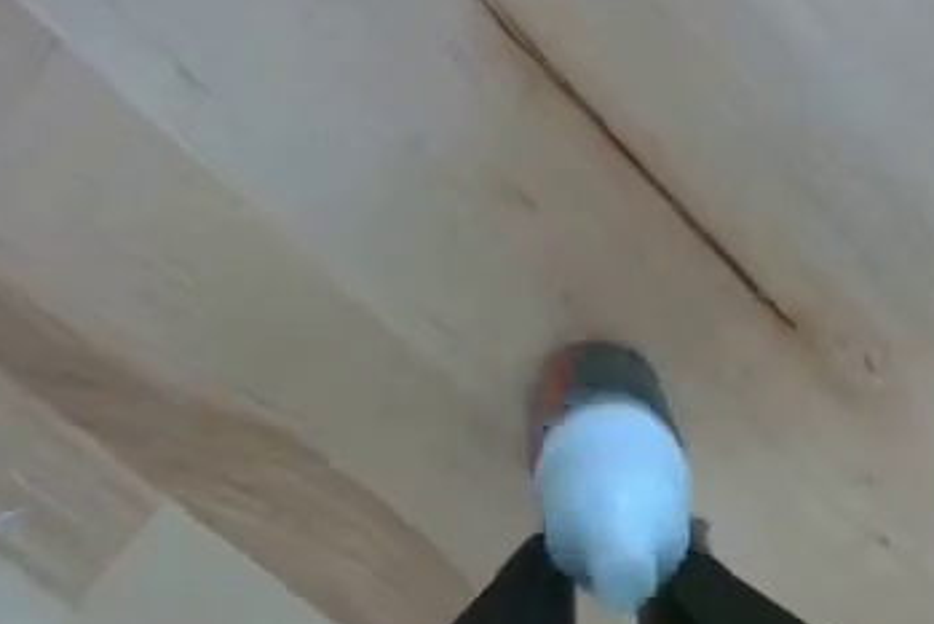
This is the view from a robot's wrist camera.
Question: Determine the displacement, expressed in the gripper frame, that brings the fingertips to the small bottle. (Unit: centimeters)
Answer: 0.3 cm left, 1.8 cm up and 0.8 cm back in the hand's frame.

